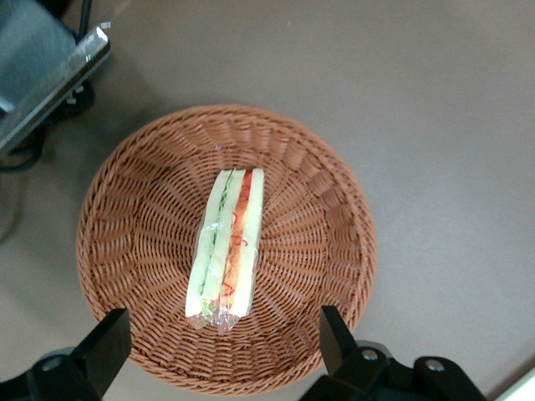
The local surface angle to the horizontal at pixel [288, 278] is 5 degrees.
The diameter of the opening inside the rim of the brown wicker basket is 270 mm.
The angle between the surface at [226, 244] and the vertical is 46 degrees.
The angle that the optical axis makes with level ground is 84 degrees.
